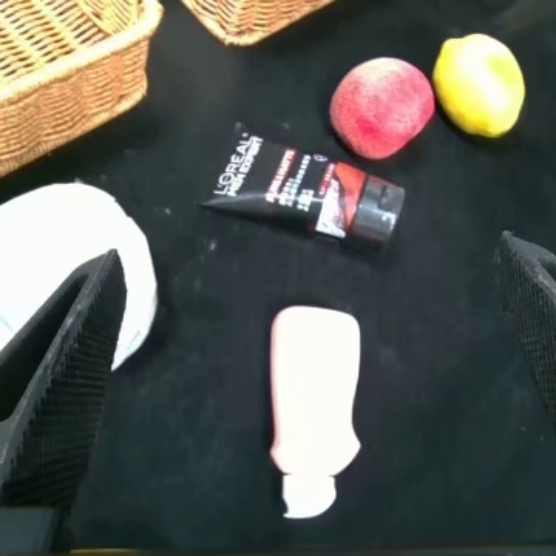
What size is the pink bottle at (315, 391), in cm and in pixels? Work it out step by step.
Physical size: about 11.4 cm
Endpoints: (315, 308), (315, 516)
Apparent size = 516 - 308 = 208 px
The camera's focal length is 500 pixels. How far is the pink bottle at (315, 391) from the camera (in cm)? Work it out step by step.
Distance from the camera = focal length * physical size / apparent size = 500 * 11.4 / 208 = 27.4 cm
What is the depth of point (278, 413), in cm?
27.9
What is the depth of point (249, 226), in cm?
33.8
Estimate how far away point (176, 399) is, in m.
0.28
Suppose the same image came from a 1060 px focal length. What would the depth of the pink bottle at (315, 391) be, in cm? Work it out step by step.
Distance from the camera = focal length * physical size / apparent size = 1060 * 11.4 / 208 = 58.1 cm
